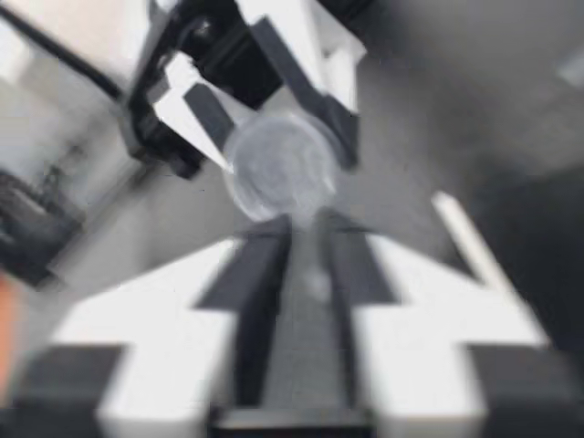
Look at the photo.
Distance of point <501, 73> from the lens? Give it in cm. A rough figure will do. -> 36 cm
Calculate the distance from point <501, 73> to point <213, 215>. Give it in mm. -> 277 mm
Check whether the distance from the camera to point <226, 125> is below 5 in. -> no
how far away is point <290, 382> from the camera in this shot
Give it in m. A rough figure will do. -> 0.38 m
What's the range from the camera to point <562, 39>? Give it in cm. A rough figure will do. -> 34 cm
